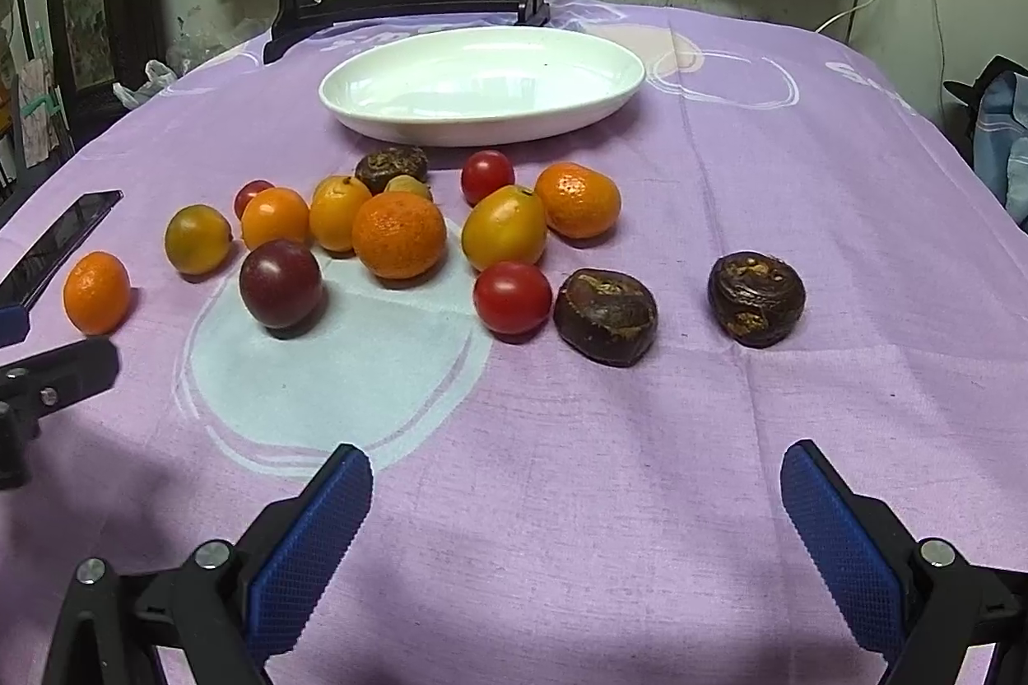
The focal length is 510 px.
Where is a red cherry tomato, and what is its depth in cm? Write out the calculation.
Pixel: (514, 297)
Edges: (473, 298), (551, 298)
Apparent size = 551 − 473 = 78 px
Real size ≈ 3.0 cm
Depth = focal length × real size / apparent size = 510 × 3.0 / 78 = 19.6 cm
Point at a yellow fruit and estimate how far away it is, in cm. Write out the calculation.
Pixel: (504, 227)
Edges: (462, 231), (545, 221)
Apparent size = √((545 − 462)² + (231 − 221)²) = 84 px
Real size ≈ 3.6 cm
Depth = focal length × real size / apparent size = 510 × 3.6 / 84 = 21.9 cm
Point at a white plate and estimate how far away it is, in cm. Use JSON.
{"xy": [495, 82], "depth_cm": 40.1}
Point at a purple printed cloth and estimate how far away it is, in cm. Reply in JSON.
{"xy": [578, 602], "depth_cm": 12.8}
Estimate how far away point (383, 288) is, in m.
0.220
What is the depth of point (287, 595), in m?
0.064
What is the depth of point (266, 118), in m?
0.360
